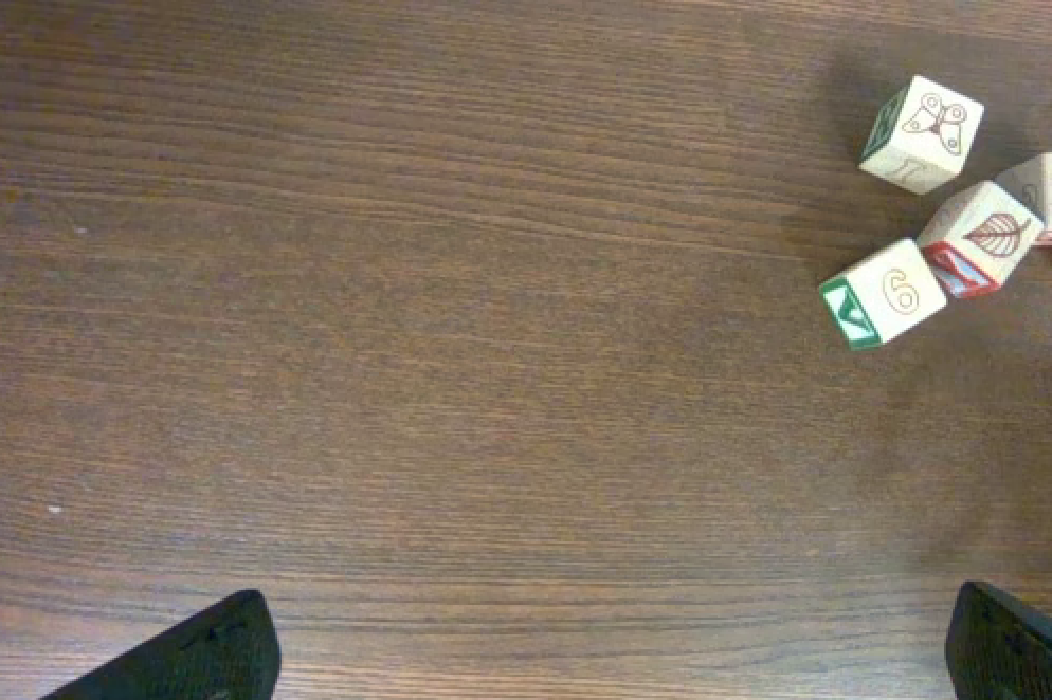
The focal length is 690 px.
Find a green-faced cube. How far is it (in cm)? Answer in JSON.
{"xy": [881, 295], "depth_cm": 25.6}
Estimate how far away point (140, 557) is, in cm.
26.1
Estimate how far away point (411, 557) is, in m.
0.269
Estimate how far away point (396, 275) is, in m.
0.272
